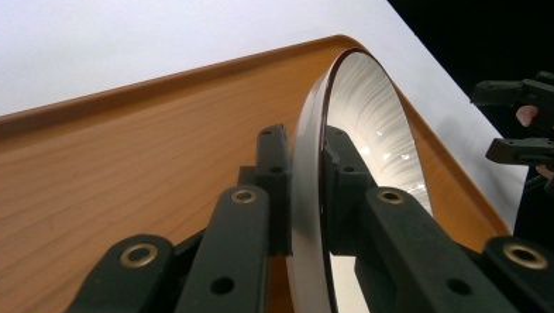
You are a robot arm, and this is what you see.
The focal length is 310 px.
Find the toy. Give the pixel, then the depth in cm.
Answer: The camera can't see the toy from here.
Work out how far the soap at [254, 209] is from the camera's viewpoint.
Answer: I don't see the soap anywhere in the frame.
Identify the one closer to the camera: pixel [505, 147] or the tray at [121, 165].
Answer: The closer one is the tray at [121, 165].
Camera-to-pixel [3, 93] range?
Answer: Estimated at 13.7 cm.
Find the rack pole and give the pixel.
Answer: No rack pole in view, so I can't say.
